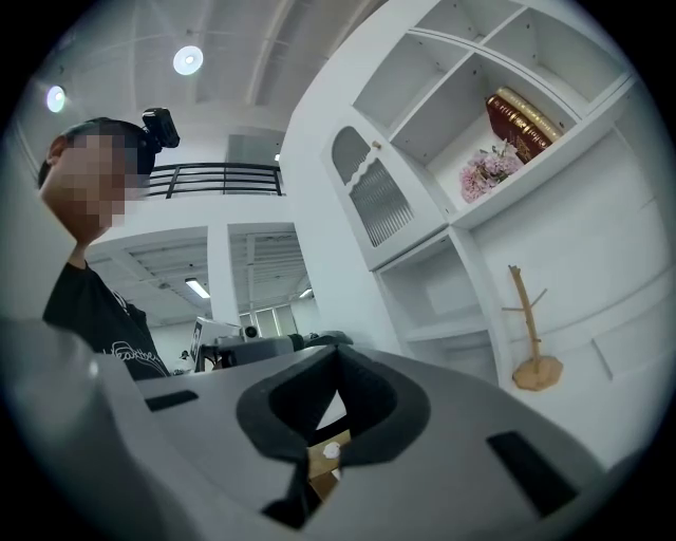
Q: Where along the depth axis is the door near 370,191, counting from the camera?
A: From the lens, the door near 370,191 is about 0.503 meters away.
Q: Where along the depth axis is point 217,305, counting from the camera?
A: From the lens, point 217,305 is about 1.148 meters away.
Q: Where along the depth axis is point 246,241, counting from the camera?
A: From the lens, point 246,241 is about 2.081 meters away.
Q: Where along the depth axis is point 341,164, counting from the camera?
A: From the lens, point 341,164 is about 0.599 meters away.
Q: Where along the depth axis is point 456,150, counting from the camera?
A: From the lens, point 456,150 is about 0.415 meters away.
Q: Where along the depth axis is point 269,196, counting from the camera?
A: From the lens, point 269,196 is about 1.888 meters away.
